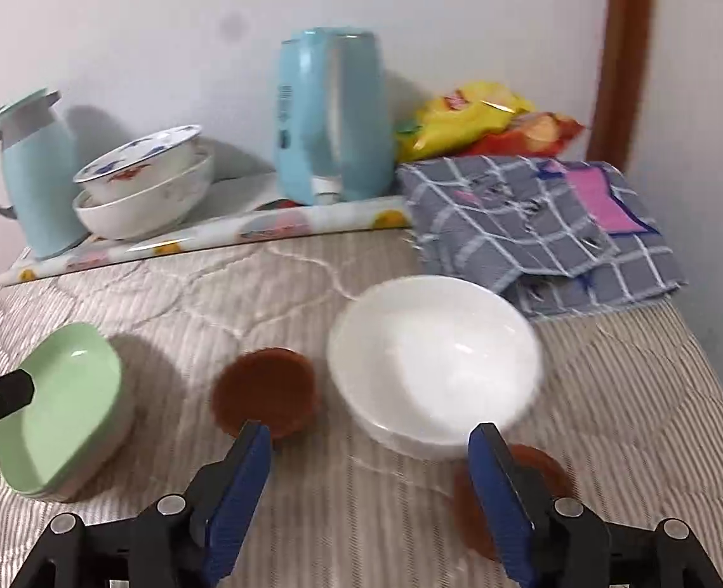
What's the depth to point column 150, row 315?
338 millimeters
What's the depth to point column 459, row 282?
257 millimeters
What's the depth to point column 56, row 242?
433 millimeters
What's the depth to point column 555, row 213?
349 millimeters
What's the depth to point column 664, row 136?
400 millimeters
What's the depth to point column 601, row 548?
54 millimeters
